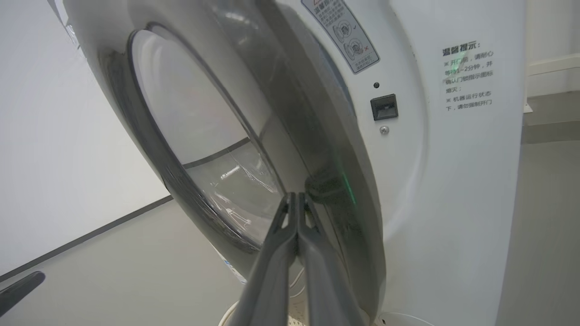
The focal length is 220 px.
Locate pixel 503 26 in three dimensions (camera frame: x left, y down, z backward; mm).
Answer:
(-118, -75, -115)

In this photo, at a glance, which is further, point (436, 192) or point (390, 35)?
point (436, 192)

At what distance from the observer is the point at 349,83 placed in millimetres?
187

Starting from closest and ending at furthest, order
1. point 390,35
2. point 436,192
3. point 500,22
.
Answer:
point 500,22
point 390,35
point 436,192

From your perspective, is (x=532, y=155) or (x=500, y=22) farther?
(x=532, y=155)

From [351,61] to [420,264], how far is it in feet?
0.71

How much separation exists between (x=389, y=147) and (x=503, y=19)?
110 millimetres

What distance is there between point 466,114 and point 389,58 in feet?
0.21

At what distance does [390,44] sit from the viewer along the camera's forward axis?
0.495 feet

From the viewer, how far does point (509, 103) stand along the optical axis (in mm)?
130

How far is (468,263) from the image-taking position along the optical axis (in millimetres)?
200

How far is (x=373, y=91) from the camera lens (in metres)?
0.18

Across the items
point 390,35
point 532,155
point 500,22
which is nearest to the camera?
point 500,22

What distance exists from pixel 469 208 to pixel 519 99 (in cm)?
8.9

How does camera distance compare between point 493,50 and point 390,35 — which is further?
point 390,35

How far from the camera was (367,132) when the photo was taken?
0.20 meters

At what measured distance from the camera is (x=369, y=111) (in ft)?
0.62

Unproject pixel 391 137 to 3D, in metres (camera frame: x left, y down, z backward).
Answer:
(-0.088, -0.021, -0.192)

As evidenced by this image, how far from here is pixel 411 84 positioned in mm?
156

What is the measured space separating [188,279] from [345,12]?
84.7 cm

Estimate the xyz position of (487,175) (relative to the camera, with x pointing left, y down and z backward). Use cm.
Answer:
(-14.4, 1.0, -15.6)

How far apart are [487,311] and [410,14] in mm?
292

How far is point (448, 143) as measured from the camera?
0.16m
